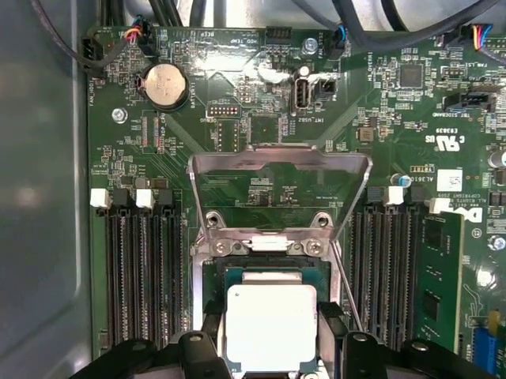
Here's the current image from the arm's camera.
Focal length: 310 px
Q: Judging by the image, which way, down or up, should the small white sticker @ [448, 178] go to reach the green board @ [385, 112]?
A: up
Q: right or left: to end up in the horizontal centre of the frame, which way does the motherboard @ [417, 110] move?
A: left
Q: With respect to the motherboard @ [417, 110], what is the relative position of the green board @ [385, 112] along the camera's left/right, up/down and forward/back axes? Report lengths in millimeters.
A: left: 17 / down: 1 / back: 0
